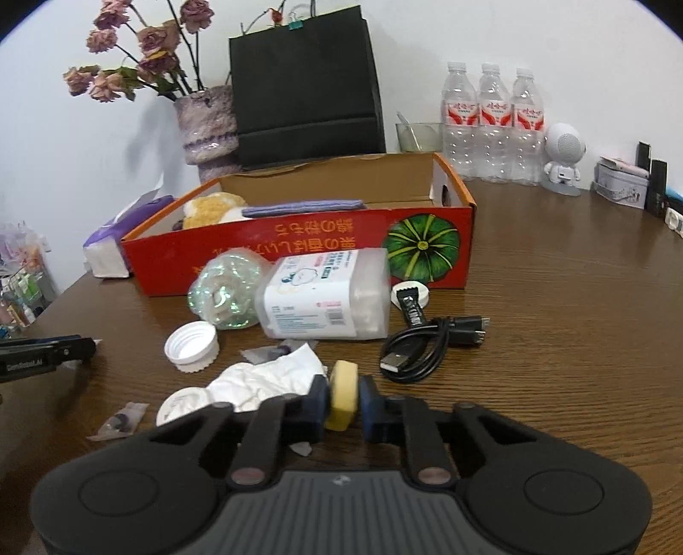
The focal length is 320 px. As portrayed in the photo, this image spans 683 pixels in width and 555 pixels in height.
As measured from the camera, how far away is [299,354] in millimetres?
180

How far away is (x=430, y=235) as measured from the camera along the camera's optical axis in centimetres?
21.7

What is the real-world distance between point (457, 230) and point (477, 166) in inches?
15.32

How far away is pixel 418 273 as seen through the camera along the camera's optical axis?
239 mm

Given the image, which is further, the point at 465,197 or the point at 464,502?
the point at 465,197

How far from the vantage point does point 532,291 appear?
0.230 meters

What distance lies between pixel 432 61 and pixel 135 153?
78.3 centimetres

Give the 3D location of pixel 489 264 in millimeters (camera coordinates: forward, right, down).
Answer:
(270, 137, -40)

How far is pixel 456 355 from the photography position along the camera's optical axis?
18.8 cm

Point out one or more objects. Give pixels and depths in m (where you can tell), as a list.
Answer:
- yellow sponge round (342, 394): 0.117 m
- crinkled clear bottle (226, 290)

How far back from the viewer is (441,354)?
172mm

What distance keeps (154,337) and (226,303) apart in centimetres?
9.7

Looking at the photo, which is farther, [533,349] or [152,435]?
[533,349]

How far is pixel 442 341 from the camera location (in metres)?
0.175

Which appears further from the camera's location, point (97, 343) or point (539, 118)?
point (539, 118)

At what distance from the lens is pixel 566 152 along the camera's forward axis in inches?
15.89

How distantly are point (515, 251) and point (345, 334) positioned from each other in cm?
20.7

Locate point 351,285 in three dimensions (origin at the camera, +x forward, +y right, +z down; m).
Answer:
(0.186, 0.006, -0.013)
